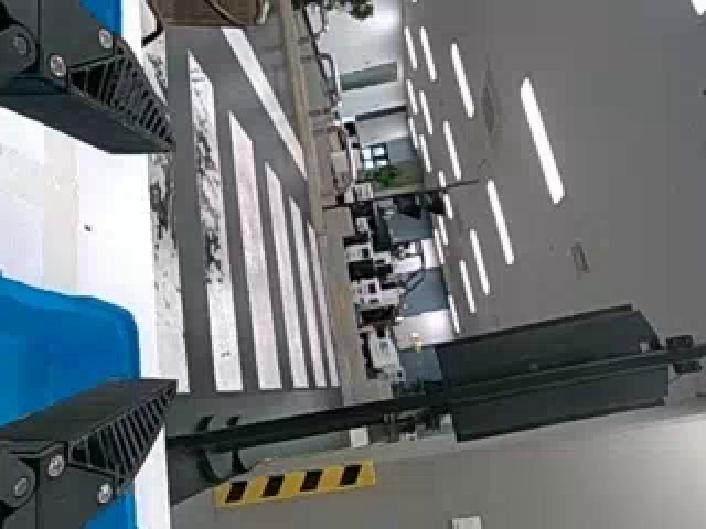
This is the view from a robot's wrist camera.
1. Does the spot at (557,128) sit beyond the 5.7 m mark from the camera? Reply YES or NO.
NO
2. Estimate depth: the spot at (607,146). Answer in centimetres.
338.2 cm, roughly.
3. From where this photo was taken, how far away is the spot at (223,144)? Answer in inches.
It's roughly 141.1 in from the lens.
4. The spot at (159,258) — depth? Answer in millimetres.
Roughly 2261 mm.
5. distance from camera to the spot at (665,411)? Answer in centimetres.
Depth: 236.7 cm.
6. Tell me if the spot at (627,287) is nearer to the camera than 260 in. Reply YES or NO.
YES
